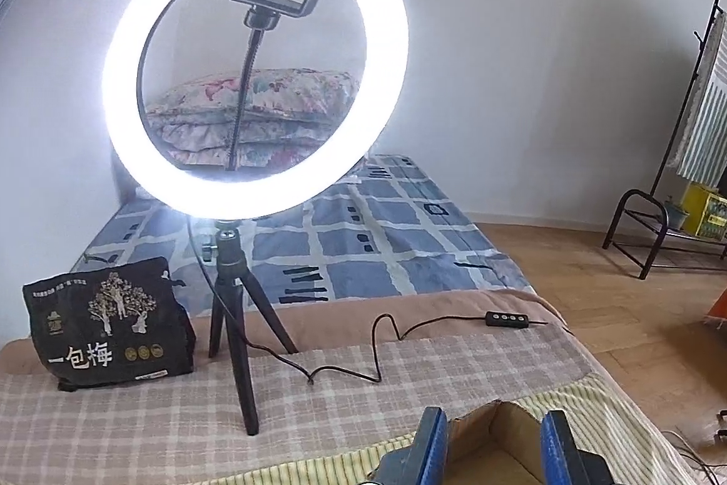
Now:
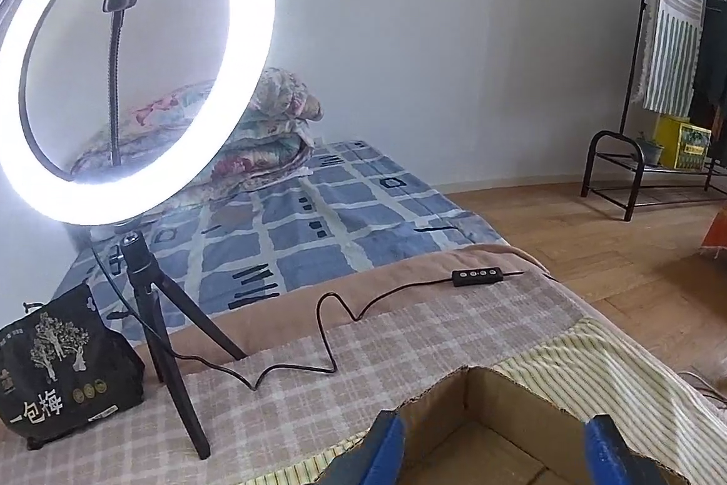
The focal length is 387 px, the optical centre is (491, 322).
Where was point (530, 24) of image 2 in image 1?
[586, 74]
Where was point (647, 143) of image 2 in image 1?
[673, 208]
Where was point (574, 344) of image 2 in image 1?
[580, 394]
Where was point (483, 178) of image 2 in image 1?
[514, 213]
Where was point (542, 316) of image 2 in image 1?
[557, 365]
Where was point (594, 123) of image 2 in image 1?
[627, 181]
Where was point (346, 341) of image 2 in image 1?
[391, 357]
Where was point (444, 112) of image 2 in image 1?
[490, 145]
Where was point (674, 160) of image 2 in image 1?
[696, 227]
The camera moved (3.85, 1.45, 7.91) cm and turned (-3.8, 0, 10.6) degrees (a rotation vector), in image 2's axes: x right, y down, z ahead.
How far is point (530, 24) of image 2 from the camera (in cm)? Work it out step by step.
Same point in image 1: (586, 74)
Lens distortion: too large to triangulate
Estimated depth: about 138.5 cm
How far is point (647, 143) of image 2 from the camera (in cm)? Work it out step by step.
Same point in image 1: (673, 208)
Lens distortion: too large to triangulate
Estimated depth: about 168.2 cm
